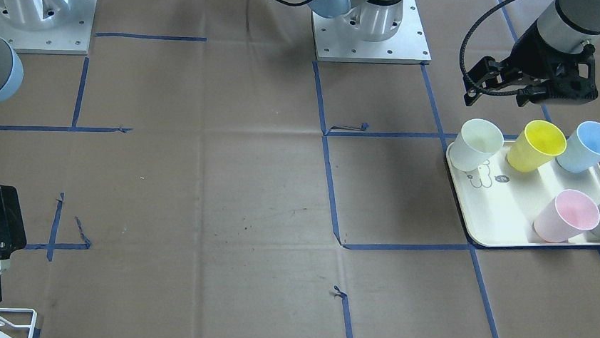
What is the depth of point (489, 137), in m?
0.921
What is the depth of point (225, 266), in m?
0.835
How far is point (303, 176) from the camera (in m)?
0.935
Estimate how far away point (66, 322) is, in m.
0.782
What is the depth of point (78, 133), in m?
0.955
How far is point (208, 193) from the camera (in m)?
0.903
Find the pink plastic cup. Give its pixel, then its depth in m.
(571, 213), 0.875 m
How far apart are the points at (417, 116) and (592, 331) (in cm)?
47.7
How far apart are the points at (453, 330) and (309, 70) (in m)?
0.576
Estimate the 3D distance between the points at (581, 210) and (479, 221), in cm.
16.4
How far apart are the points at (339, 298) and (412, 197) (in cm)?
24.7
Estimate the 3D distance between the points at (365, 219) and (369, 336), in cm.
20.5
